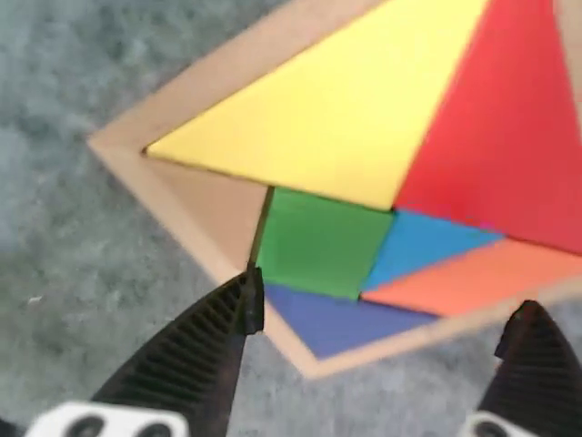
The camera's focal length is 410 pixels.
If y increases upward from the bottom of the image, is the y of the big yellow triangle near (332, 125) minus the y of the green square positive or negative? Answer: positive
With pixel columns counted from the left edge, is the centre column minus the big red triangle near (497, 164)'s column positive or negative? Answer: negative
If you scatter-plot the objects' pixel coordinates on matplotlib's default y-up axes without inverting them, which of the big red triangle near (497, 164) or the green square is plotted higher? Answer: the green square
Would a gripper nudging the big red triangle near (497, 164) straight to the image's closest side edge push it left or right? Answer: right
